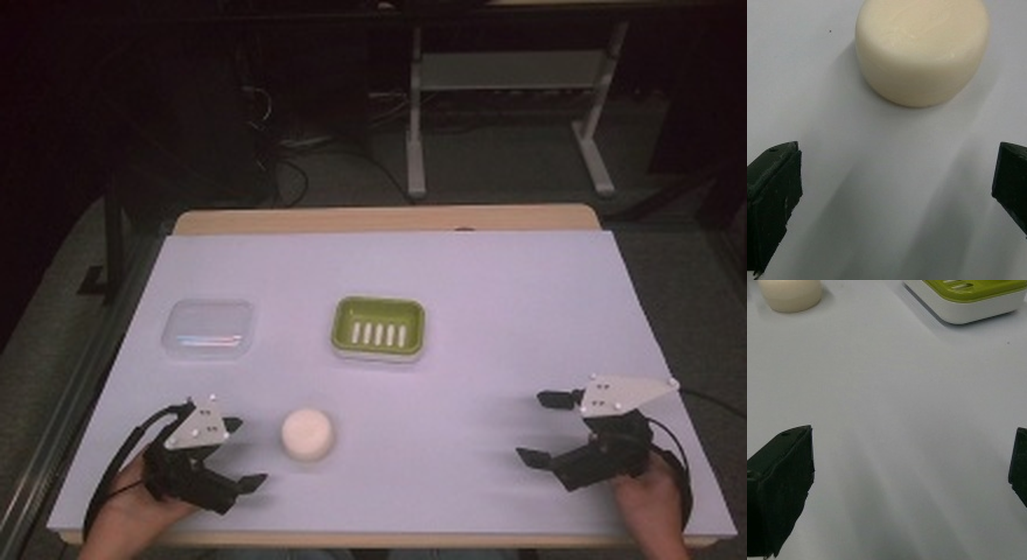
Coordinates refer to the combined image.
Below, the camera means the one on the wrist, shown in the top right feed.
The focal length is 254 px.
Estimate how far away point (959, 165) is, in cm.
12.4
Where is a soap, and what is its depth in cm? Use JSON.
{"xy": [922, 49], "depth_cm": 11.0}
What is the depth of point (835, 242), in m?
0.113
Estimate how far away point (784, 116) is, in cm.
14.0
